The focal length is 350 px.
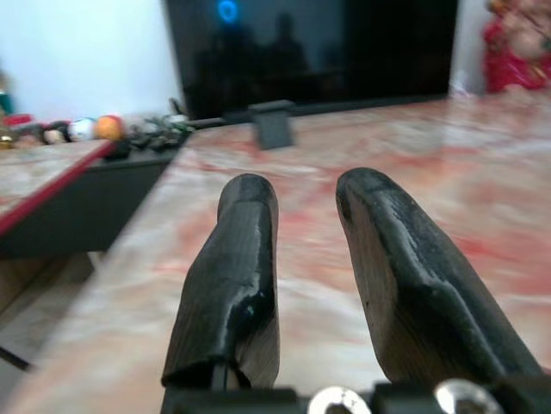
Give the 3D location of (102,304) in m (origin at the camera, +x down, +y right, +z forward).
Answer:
(0.080, -0.136, 0.273)

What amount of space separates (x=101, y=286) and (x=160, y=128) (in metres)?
1.31

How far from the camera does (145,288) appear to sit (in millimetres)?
286

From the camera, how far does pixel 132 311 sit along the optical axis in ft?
0.86

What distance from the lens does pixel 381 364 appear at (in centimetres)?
8.1

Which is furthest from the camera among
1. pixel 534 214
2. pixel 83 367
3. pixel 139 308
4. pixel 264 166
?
pixel 264 166

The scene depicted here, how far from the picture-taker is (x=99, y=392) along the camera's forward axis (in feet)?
0.66

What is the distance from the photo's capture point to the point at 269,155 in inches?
23.37

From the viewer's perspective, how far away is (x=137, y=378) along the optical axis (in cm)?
20.7

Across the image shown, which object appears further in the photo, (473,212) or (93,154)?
(93,154)

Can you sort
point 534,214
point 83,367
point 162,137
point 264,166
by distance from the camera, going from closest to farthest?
point 83,367 → point 534,214 → point 264,166 → point 162,137

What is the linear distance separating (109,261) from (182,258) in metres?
0.07

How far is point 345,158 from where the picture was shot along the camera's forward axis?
525 mm

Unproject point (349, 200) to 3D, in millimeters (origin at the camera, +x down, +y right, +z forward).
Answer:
(-1, 20, 91)

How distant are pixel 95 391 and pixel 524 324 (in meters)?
0.26

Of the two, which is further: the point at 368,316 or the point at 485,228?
the point at 485,228

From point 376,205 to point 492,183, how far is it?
392 millimetres

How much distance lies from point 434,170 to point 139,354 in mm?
394

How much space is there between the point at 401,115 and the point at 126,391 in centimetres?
75.8

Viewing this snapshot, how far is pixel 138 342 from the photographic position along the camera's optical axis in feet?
0.76

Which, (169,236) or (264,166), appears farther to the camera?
(264,166)

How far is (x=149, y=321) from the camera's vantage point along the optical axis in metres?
0.25

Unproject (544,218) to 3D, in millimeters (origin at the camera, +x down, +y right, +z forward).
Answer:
(13, 249, 316)
